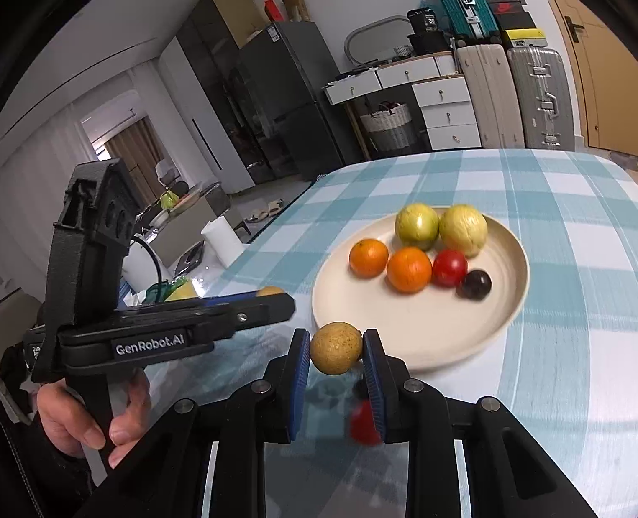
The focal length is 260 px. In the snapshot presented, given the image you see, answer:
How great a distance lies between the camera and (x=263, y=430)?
61 millimetres

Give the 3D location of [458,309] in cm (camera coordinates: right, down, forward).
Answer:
(11.2, 4.0, 18.3)

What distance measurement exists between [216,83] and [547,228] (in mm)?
2994

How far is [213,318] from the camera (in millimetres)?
114

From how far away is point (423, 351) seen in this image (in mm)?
170

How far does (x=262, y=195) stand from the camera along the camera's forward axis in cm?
265.3

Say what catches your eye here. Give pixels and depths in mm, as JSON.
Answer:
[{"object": "speckled brown fruit", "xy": [336, 348], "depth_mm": 105}, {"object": "plate", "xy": [407, 321], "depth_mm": 199}]

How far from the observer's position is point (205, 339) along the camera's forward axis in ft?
0.34

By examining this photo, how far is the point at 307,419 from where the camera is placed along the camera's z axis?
16.9cm

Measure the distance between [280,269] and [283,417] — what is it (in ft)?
0.98

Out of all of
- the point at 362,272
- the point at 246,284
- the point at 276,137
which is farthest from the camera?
the point at 276,137

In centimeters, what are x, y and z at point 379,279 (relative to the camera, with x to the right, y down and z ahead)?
(6.0, 2.0, 25.2)

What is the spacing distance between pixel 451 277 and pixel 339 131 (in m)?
1.97

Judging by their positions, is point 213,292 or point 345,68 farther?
point 345,68

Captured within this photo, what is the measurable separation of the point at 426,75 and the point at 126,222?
1699mm

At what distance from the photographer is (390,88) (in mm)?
1471

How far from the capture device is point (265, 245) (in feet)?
1.47

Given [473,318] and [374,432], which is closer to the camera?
[374,432]
